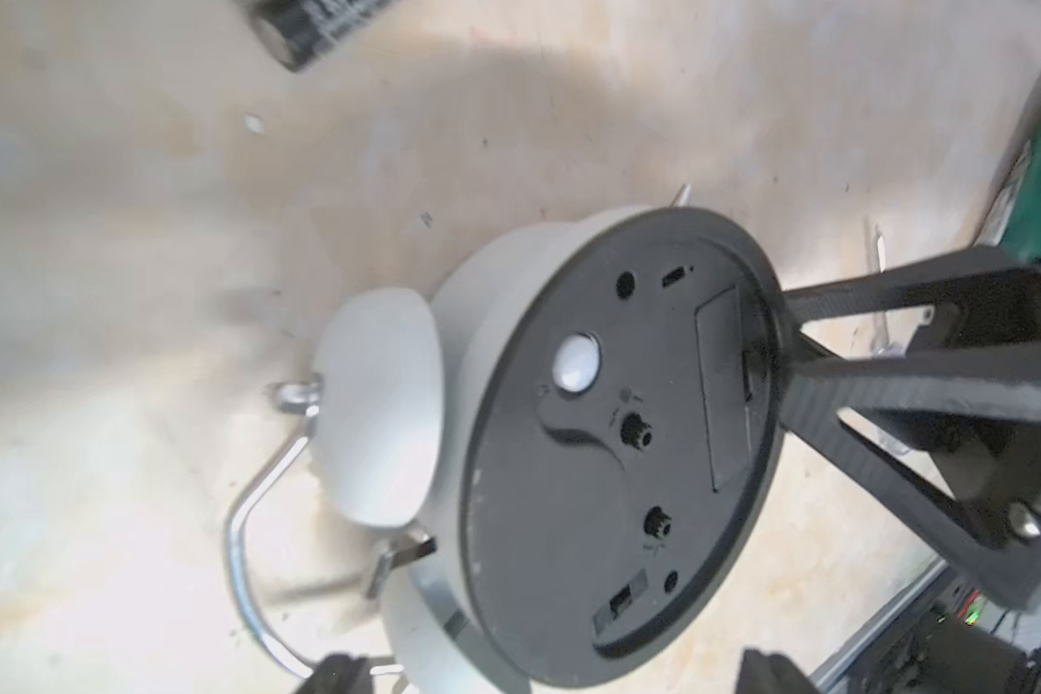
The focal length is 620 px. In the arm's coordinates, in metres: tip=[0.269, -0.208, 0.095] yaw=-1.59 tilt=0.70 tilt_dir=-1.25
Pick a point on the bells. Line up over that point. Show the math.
Bells: at (380, 406)
Where the gripper would land: (433, 564)
Gap right in the image ≈ -0.005 m
Gap up in the image ≈ 0.030 m
Image right, in the arm's axes = (cos(yaw), sin(yaw)) = (cos(-1.59), sin(-1.59)) = (-0.019, -1.000)
Image up, in the arm's axes = (-sin(yaw), cos(yaw)) = (1.000, -0.019)
Move = gap right × image right + gap up × image up = -0.005 × (-0.019, -1.000) + 0.030 × (1.000, -0.019) = (0.030, 0.004) m
Goal = tip + move = (0.269, -0.208) + (0.030, 0.004) = (0.299, -0.204) m
Distance to move = √(0.030² + 0.004²) = 0.030 m
Already lined up (within 0.02 m)? 0.030 ≥ 0.02, so no
